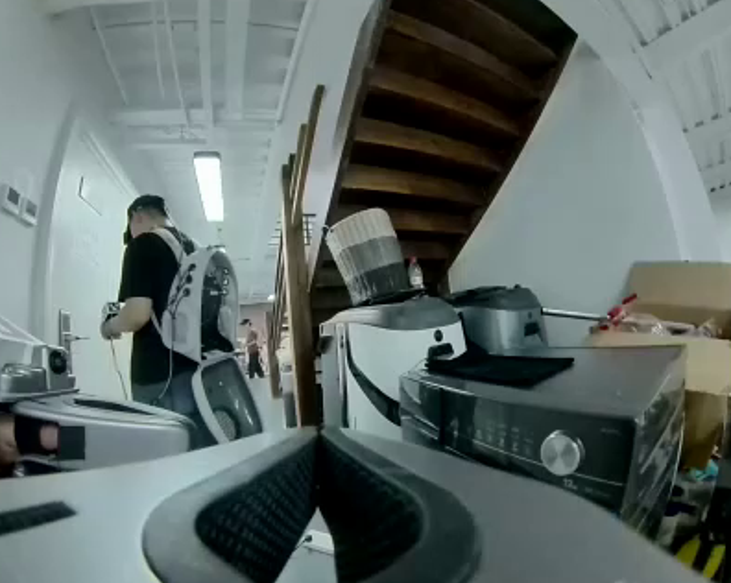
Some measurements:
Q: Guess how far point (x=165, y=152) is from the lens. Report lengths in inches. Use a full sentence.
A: The camera is separated from point (x=165, y=152) by 69.6 in.
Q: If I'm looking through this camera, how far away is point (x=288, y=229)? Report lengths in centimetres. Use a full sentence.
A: The range from the camera to point (x=288, y=229) is 205.9 cm.
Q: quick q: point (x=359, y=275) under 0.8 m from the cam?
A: nope
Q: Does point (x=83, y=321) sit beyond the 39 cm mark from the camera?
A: yep
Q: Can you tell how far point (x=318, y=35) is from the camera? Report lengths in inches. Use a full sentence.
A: The camera is separated from point (x=318, y=35) by 41.5 in.
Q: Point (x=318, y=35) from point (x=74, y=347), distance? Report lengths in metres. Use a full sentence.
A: Between point (x=318, y=35) and point (x=74, y=347), the distance is 1.865 m.
